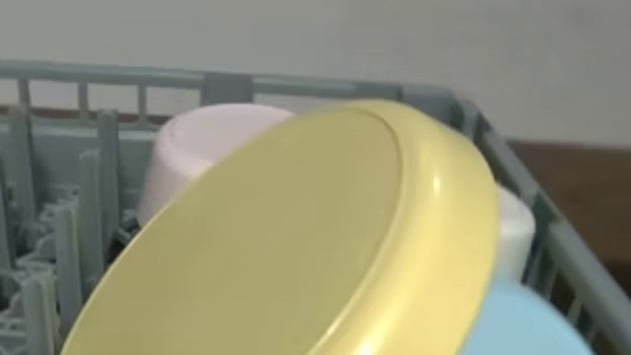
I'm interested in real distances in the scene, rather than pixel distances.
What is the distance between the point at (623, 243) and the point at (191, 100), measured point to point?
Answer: 31.3 centimetres.
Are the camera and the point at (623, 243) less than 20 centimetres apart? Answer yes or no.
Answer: No.
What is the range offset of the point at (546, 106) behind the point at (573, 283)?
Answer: 36.0 centimetres.
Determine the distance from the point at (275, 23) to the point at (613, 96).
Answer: 30.1 centimetres.
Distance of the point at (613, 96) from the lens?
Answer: 64.3 centimetres.
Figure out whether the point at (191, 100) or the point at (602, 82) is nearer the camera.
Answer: The point at (191, 100).
